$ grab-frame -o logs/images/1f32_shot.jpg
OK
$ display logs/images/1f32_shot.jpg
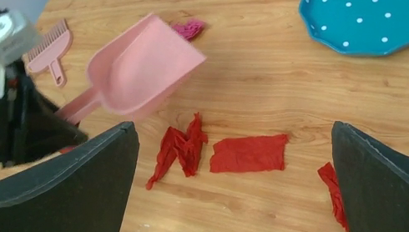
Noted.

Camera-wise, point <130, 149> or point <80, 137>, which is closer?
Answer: That's point <130, 149>.
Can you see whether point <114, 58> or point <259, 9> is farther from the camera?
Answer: That would be point <259, 9>.
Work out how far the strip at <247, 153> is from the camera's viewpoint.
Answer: Looks like 468 millimeters.
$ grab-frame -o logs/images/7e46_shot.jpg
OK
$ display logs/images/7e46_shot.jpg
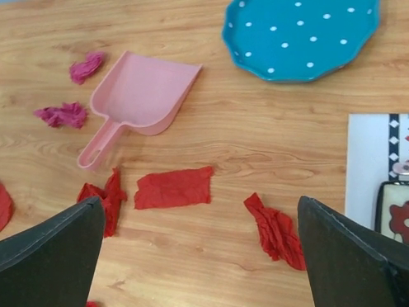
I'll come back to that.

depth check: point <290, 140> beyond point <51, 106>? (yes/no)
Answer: No
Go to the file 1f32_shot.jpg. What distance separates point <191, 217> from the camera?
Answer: 474 millimeters.
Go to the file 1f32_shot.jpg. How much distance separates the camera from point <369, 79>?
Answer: I'd say 430 millimeters.
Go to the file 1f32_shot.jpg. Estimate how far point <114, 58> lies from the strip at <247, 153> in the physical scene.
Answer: Somewhere around 218 millimeters.
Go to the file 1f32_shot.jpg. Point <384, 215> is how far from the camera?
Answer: Approximately 95 millimeters.
